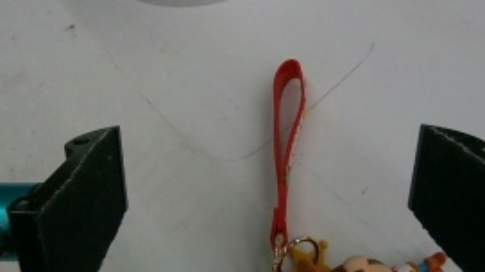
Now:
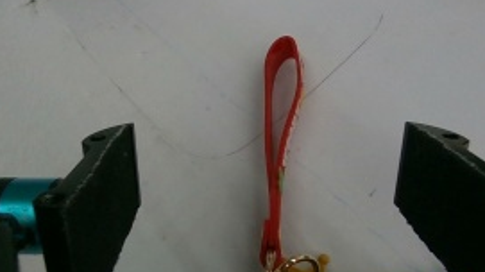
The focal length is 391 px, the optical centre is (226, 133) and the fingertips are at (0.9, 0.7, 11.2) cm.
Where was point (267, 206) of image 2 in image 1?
[276, 198]
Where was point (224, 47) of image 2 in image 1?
[238, 68]
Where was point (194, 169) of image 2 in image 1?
[212, 169]
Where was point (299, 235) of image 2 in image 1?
[302, 225]
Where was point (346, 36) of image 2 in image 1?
[343, 61]
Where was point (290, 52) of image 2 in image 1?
[295, 73]
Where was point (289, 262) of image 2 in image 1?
[293, 242]
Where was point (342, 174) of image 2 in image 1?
[339, 174]
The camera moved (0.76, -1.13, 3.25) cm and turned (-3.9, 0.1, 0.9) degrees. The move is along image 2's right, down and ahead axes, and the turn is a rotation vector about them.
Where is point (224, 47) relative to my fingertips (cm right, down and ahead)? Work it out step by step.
In image 1: (238, 68)
Lens distortion: small
Corrected for the turn = (238, 68) rotated by (3.9, -0.1, -0.9) degrees = (236, 40)
Parallax in x = 236 - 224 = 12 px
Pixels from centre = 236 - 226 = 10 px
Depth = (focal length * move right - pixels from centre * move ahead) / parallax = (391 * 0.76 - 10 * 3.25) / 12 = (297.16 - 32.5) / 12 = 264.66 / 12 = 22.1 cm
Right of the camera = (x - centre x) * depth / focal length = (224 - 226) * 22.1 / 391 = -0.1 cm
Down from the camera = (y - centre y) * depth / focal length = (47 - 133) * 22.1 / 391 = -4.9 cm
Offset = (right, down, depth) - fingertips = (-0.1, -4.9, 22.1) - (0.9, 0.7, 11.2) = (-1.0, -5.6, 10.9) cm
Between the fingers? no
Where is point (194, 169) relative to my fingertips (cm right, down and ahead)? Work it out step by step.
In image 1: (212, 169)
Lens distortion: small
Corrected for the turn = (212, 169) rotated by (3.9, -0.1, -0.9) degrees = (212, 143)
Parallax in y = 143 - 169 = -26 px
Pixels from centre = 143 - 133 = 10 px
Depth = (focal length * move down - pixels from centre * move ahead) / parallax = (391 * (-1.13) - 10 * 3.25) / (-26) = (-441.83 - 32.5) / (-26) = -474.33 / (-26) = 18.2 cm
Right of the camera = (x - centre x) * depth / focal length = (194 - 226) * 18.2 / 391 = -1.5 cm
Down from the camera = (y - centre y) * depth / focal length = (169 - 133) * 18.2 / 391 = 1.7 cm
Offset = (right, down, depth) - fingertips = (-1.5, 1.7, 18.2) - (0.9, 0.7, 11.2) = (-2.4, 1.0, 7.0) cm
Between the fingers? no
